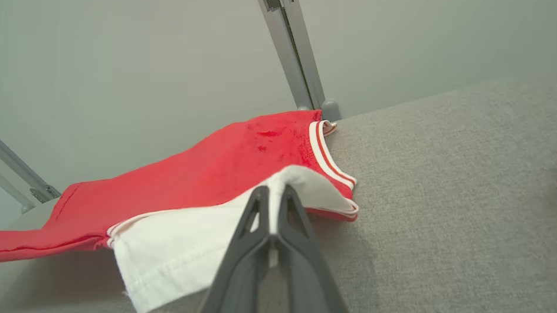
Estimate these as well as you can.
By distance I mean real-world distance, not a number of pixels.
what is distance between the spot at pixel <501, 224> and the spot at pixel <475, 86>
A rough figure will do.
8 in.
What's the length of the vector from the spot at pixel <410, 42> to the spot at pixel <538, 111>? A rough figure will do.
16 in.
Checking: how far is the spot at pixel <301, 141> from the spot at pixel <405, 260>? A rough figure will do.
6 in.
